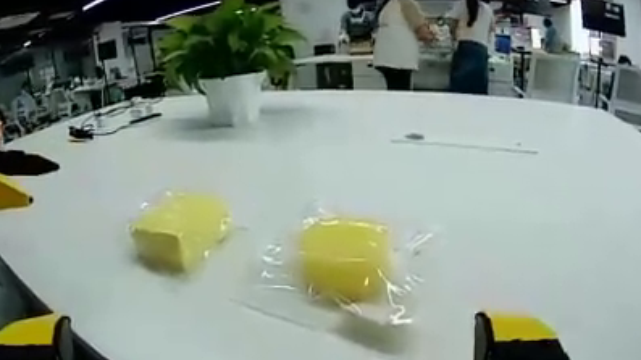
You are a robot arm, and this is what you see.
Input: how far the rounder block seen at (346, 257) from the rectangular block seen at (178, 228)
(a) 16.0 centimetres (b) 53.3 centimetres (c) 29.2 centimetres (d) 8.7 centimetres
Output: a
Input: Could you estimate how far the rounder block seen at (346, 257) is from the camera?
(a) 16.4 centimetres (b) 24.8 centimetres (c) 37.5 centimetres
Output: b
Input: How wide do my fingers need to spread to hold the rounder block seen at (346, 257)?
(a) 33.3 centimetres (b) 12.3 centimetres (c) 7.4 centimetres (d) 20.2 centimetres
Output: c
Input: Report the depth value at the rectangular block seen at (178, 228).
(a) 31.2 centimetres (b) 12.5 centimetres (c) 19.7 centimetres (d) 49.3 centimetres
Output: a
